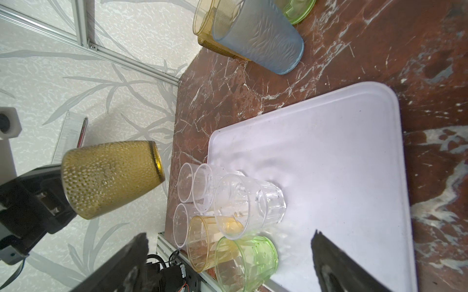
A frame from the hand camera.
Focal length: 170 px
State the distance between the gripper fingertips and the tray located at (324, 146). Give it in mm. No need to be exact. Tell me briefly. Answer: 199 mm in a straight line.
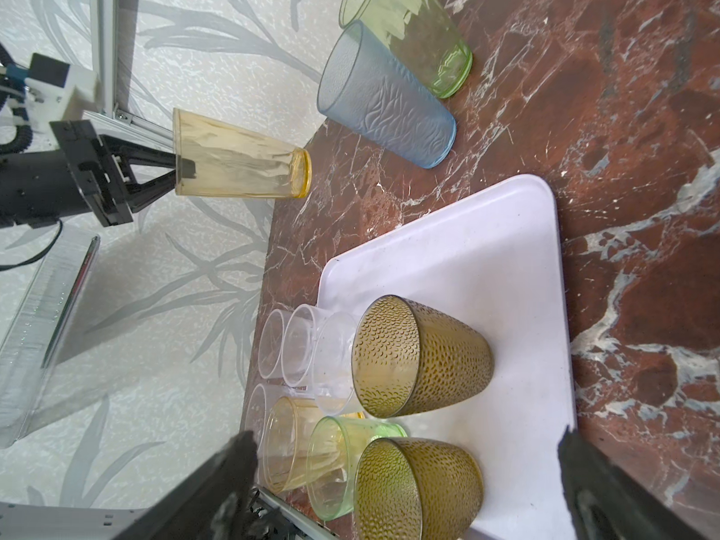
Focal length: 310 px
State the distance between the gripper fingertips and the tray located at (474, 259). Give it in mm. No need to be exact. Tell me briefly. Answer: 218 mm in a straight line.
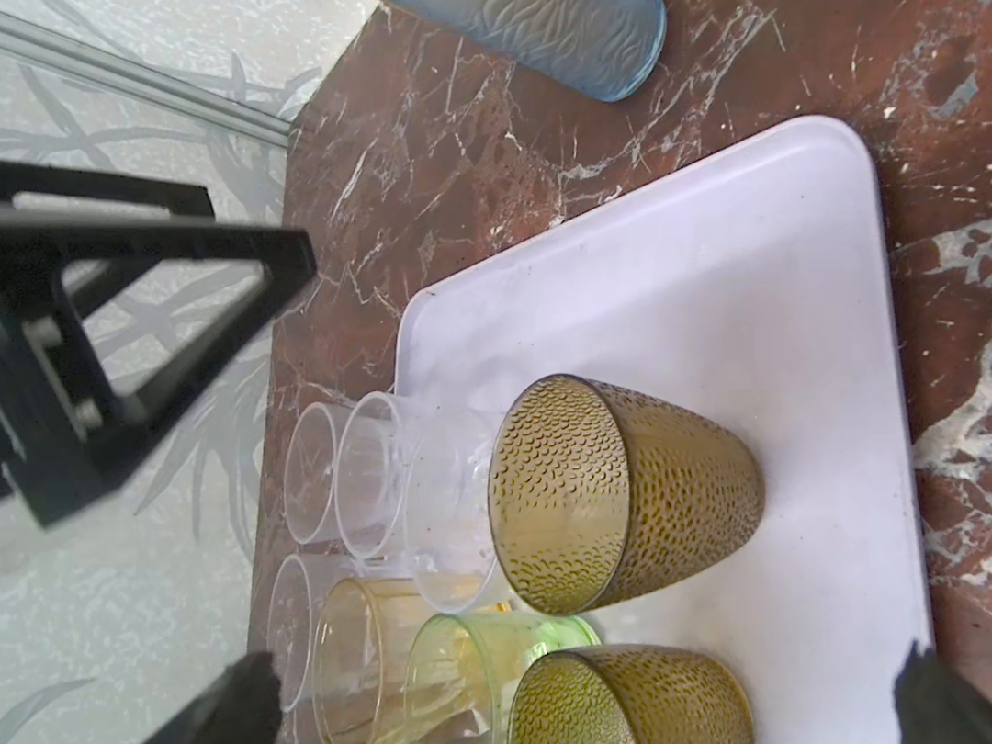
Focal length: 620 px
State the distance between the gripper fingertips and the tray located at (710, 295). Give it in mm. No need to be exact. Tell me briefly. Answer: 227 mm in a straight line.
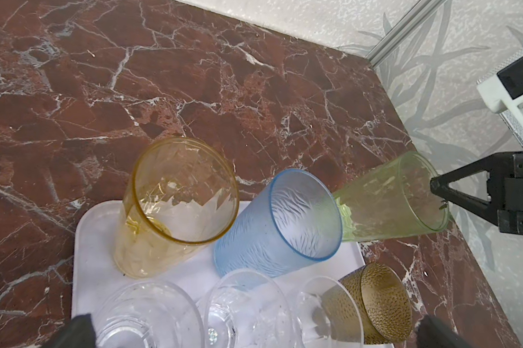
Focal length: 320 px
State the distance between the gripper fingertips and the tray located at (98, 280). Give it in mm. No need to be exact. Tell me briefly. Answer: 264 mm in a straight line.
